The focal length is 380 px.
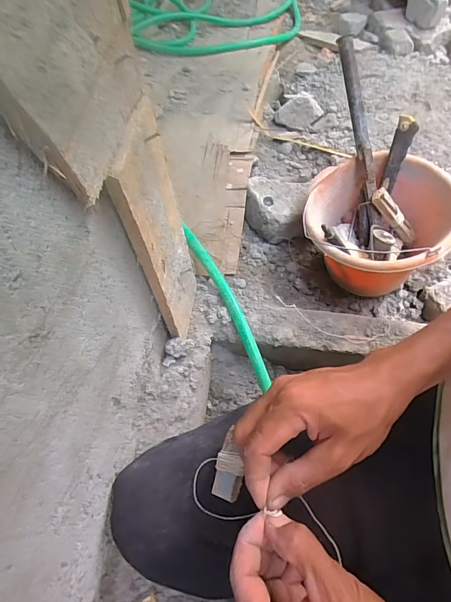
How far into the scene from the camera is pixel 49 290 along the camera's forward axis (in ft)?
0.861

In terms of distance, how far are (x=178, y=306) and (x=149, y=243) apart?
0.527ft

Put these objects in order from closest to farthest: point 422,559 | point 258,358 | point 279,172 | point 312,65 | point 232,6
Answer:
point 422,559, point 258,358, point 279,172, point 312,65, point 232,6

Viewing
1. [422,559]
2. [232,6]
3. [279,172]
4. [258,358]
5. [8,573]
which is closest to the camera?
[8,573]

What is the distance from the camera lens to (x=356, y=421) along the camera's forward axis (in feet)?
0.855

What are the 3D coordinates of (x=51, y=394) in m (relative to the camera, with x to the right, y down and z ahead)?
(-0.127, 0.069, 0.279)

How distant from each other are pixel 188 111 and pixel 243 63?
0.230m

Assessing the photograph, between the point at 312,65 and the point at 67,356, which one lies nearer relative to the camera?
the point at 67,356

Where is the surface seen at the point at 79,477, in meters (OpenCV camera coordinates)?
(-0.130, 0.157, 0.338)

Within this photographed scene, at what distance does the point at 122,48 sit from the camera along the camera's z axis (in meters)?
0.291

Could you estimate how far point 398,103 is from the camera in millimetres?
884

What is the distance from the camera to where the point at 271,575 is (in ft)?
0.900

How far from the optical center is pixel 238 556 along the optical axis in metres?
0.250

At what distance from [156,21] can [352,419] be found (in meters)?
1.320

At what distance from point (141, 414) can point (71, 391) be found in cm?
21.2

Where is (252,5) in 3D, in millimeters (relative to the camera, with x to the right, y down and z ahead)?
(87, -960, 1237)

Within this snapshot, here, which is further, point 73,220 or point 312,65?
point 312,65

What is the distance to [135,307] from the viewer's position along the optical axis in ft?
1.409

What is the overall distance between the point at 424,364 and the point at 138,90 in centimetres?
32.9

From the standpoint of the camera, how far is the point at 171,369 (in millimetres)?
553

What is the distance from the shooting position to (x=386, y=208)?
26.49 inches

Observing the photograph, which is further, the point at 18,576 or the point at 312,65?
the point at 312,65

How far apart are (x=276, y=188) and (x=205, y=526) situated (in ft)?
1.950
